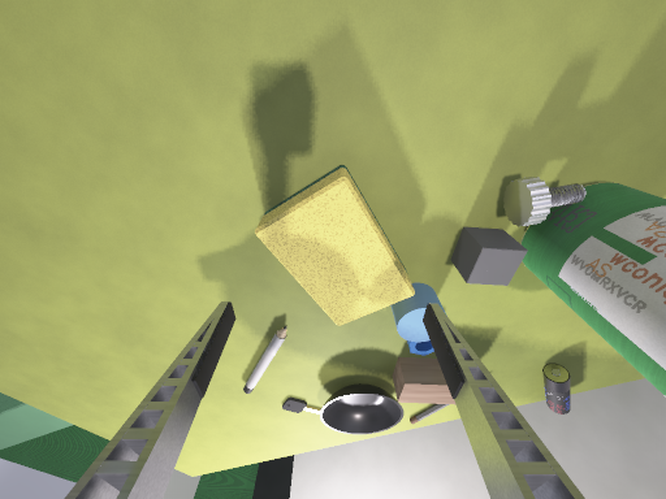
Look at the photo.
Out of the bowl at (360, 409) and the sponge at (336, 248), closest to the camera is the sponge.
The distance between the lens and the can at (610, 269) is 12.4 cm.
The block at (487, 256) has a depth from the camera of 15.9 cm.
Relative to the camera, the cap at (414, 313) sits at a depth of 18.7 cm.
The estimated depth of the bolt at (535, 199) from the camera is 14.0 cm.
